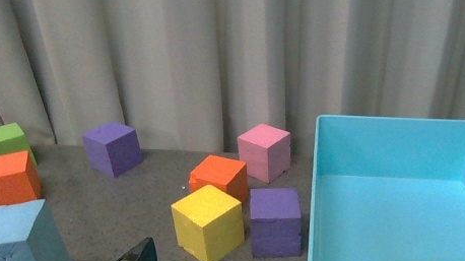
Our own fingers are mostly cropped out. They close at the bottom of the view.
The along-axis distance from the fingertips to the yellow block @ (x=207, y=218) works out to 280mm.
Measured at the fingertips, my distance to the cracked blue block @ (x=13, y=260) is 360mm.
The side-to-side move that centers the gripper on the yellow block @ (x=207, y=218) is 92mm left.
